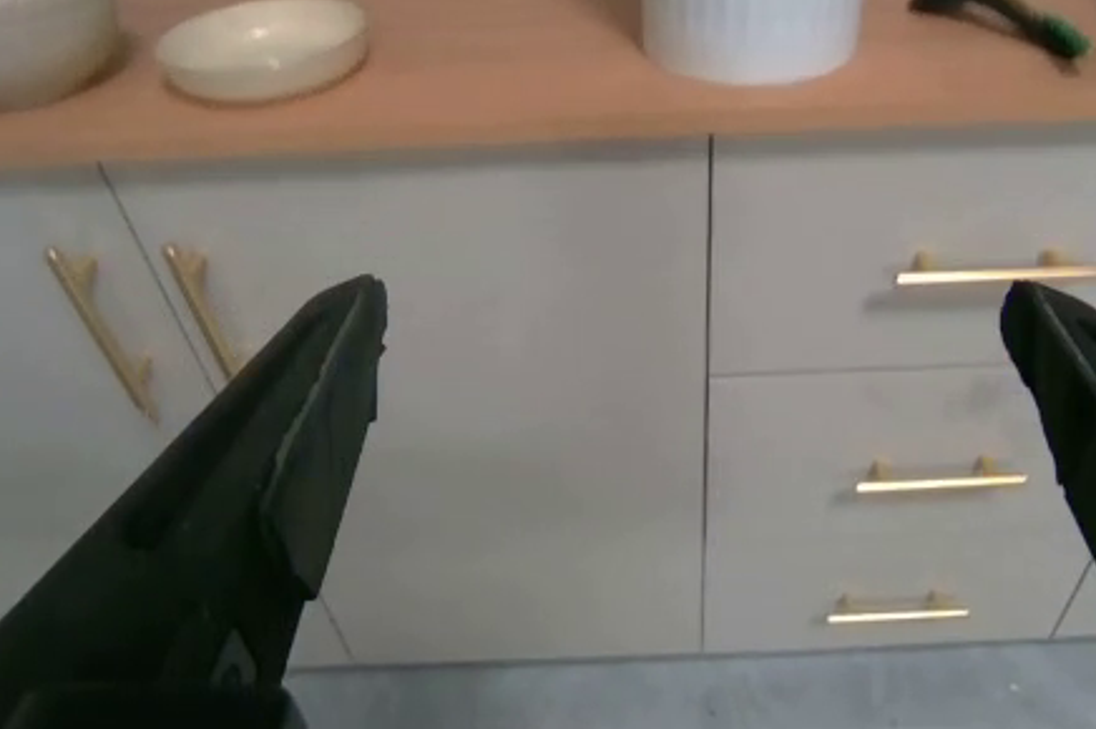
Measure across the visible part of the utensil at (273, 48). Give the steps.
Actual span ≈ 11.9 cm
Edge pixels: (161, 67), (364, 33)
Apparent span = √((364 − 161)² + (67 − 33)²) = 206 px
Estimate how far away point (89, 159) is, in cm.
47.4
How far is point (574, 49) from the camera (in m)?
0.55
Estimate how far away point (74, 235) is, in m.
0.52
